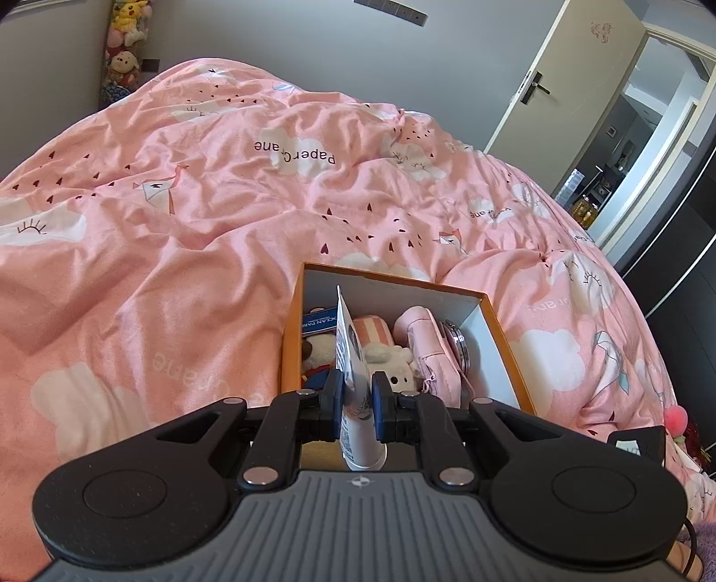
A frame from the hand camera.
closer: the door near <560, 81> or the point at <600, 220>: door near <560, 81>
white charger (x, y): No white charger visible
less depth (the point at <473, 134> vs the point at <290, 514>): point at <290, 514>
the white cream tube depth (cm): 13
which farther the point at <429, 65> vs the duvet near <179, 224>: point at <429, 65>
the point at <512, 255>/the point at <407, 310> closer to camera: point at <407, 310>
